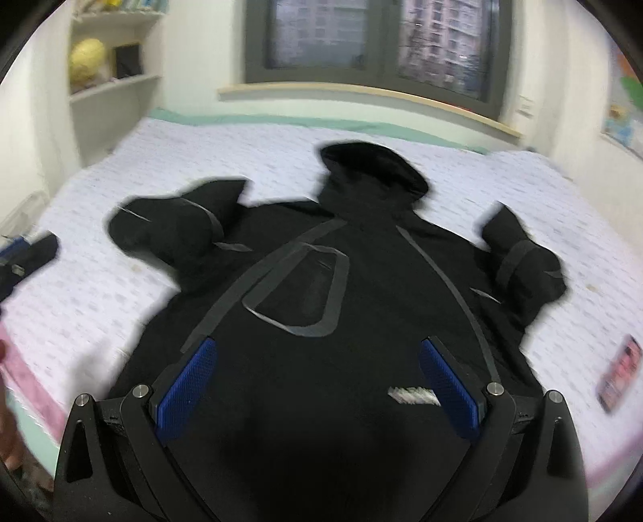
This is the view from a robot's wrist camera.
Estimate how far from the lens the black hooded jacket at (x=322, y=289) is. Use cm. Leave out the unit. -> 34.0
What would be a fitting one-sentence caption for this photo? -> A black hooded jacket lies spread out on a bed beneath a window, with a gripper's two jaws in the foreground.
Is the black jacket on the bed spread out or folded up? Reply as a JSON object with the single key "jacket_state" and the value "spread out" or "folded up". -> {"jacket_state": "spread out"}
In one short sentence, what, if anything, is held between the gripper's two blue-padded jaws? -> Nothing is held between the jaws, which are spread apart over the black jacket.
